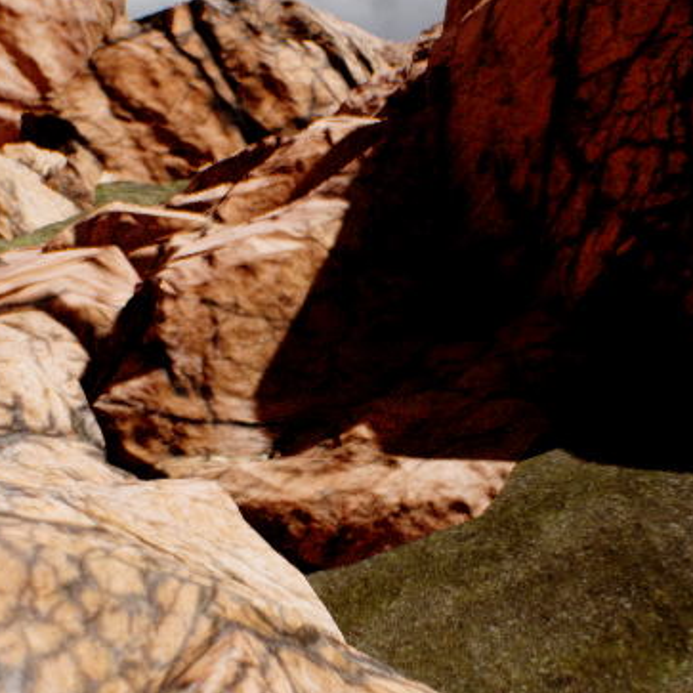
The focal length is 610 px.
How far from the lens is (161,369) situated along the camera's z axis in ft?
45.9

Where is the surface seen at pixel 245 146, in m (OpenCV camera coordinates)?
(-5.96, -11.56, 39.75)

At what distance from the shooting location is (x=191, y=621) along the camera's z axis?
16.0 ft

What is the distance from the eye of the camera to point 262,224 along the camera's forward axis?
1753 cm

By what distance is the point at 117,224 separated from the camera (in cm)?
2182

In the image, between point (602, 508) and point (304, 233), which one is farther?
point (304, 233)

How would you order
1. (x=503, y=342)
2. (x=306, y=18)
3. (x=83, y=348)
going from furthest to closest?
(x=306, y=18) > (x=83, y=348) > (x=503, y=342)

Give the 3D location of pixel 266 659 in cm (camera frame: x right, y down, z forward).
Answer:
(-69, 271, 491)

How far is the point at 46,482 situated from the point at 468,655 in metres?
6.18

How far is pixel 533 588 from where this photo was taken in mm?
9012

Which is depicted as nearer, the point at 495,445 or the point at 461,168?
the point at 495,445

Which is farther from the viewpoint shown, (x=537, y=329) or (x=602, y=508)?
(x=537, y=329)

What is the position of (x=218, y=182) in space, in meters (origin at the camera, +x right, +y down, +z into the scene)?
(-4.84, -6.01, 25.19)

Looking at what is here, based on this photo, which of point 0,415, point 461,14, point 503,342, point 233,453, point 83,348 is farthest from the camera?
point 461,14

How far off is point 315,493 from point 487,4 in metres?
16.3

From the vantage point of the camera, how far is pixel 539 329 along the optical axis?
1472 centimetres

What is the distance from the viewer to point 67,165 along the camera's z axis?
115ft

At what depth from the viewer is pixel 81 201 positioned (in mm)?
32768

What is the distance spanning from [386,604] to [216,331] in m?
7.73

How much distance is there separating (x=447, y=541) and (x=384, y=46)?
53.7 m

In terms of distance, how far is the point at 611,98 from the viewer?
15673 millimetres

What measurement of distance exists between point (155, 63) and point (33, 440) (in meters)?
35.2

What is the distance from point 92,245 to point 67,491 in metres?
17.6
